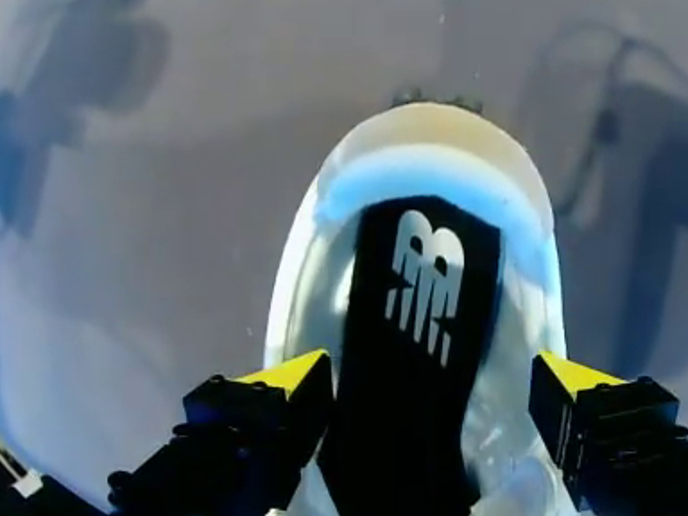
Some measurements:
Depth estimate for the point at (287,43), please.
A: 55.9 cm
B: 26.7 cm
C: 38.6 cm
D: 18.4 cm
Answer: D
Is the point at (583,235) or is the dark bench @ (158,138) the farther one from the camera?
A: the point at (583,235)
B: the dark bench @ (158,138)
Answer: B
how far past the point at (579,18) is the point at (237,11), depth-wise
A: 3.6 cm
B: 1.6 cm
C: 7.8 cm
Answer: A
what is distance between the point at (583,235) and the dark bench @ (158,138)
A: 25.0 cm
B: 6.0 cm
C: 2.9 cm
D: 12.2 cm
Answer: A
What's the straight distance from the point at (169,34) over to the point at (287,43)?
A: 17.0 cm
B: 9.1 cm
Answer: B
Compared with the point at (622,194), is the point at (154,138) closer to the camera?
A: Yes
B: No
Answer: B
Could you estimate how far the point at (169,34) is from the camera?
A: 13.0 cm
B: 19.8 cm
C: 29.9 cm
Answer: B
